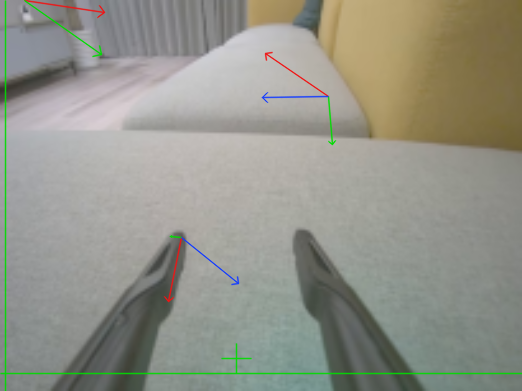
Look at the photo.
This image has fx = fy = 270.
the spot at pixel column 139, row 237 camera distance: 19.5 centimeters
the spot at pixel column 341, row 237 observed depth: 20.0 centimeters
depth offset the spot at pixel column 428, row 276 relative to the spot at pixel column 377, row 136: -41.3 centimeters
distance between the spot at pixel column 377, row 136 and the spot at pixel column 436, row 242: 43.3 centimeters
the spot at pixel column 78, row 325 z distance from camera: 14.0 centimeters
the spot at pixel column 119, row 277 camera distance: 16.6 centimeters
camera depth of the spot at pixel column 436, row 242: 20.1 centimeters
